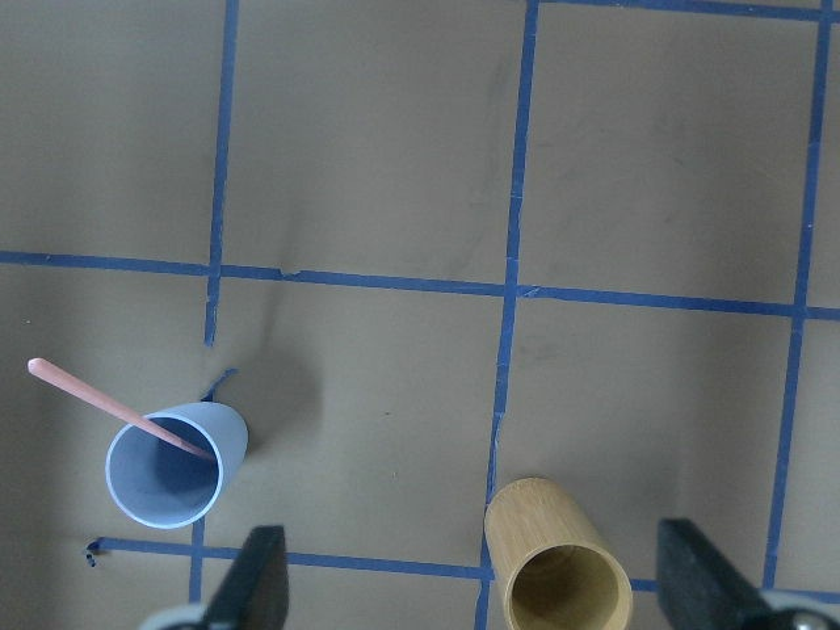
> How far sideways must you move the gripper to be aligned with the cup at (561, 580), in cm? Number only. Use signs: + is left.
-9
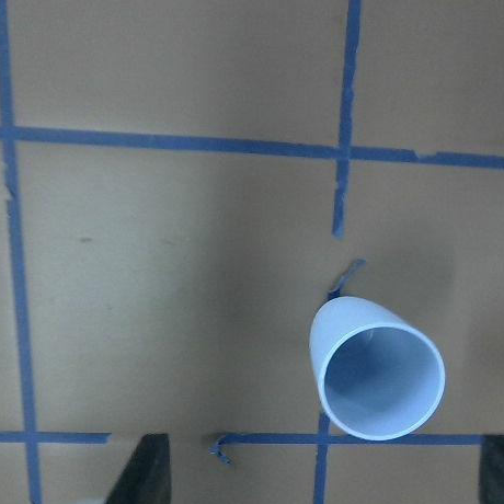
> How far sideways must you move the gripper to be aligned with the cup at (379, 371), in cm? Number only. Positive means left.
-6
